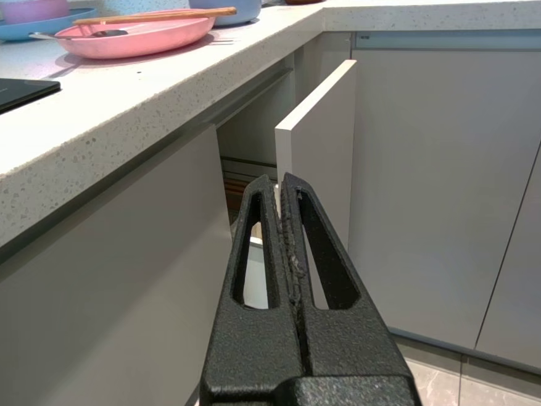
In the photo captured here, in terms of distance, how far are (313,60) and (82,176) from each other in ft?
1.739

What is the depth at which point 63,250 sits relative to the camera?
11.66 inches

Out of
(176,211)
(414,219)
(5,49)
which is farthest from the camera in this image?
(414,219)

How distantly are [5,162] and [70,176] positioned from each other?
0.133 feet

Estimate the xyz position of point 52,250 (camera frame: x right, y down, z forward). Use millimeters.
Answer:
(-164, 36, 288)

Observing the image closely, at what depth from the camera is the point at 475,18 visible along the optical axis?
1.959 ft

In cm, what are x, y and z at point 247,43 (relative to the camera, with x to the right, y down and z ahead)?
(-2.8, -18.0, 45.4)

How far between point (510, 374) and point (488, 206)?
512 mm

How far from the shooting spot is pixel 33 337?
28.5cm

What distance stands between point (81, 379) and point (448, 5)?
0.660 m

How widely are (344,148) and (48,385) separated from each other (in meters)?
0.539

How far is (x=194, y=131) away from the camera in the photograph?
0.436 m

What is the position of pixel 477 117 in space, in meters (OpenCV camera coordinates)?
(0.338, -0.141, 0.691)

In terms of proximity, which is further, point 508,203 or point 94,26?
point 508,203

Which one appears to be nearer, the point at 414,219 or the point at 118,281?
the point at 118,281

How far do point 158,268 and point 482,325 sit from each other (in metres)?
0.811

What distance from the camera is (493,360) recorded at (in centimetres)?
104.1

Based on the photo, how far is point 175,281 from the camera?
0.445 m

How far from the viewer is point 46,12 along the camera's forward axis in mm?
651

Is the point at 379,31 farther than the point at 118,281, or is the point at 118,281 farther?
the point at 379,31

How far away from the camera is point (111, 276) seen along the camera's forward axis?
35.0cm

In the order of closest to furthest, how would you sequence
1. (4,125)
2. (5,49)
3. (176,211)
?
(4,125)
(176,211)
(5,49)

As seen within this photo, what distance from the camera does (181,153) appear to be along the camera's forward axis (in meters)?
0.414
